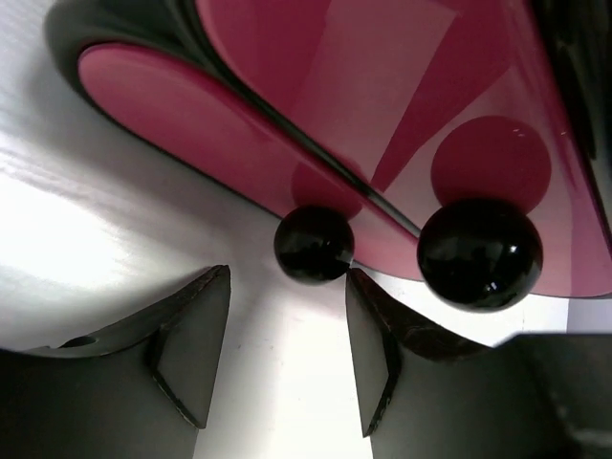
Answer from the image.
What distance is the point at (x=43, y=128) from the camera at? 4.3 in.
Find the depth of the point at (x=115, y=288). 4.9 in.
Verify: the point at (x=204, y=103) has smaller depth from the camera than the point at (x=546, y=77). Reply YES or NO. NO.
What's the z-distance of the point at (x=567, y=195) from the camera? 3.4 in.
